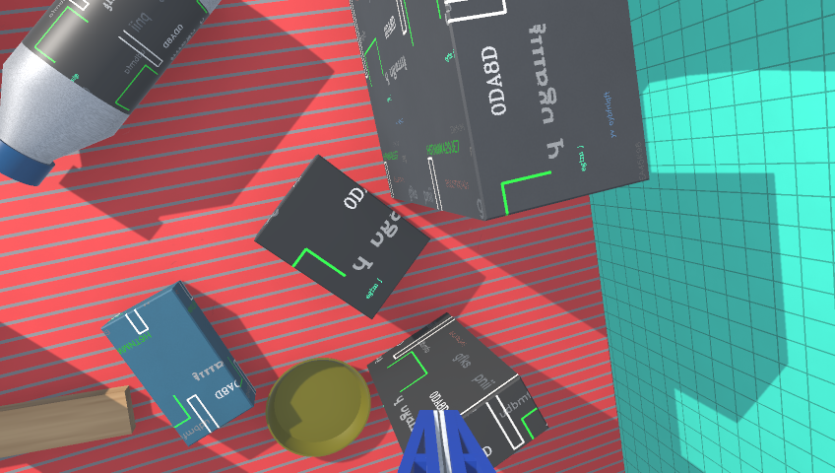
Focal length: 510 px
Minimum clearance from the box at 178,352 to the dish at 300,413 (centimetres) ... 0.8 centimetres
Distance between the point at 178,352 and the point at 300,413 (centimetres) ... 9.1 centimetres
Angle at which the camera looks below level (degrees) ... 74°
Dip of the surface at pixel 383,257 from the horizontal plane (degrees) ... 0°
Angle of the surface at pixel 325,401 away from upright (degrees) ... 90°
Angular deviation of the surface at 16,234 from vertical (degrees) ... 90°
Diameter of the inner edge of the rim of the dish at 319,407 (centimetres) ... 6.6 centimetres
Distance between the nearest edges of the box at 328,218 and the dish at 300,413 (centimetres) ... 3.7 centimetres
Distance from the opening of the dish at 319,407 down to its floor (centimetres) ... 0.9 centimetres
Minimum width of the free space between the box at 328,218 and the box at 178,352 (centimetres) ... 5.3 centimetres
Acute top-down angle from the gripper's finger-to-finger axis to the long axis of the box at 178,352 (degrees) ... 61°
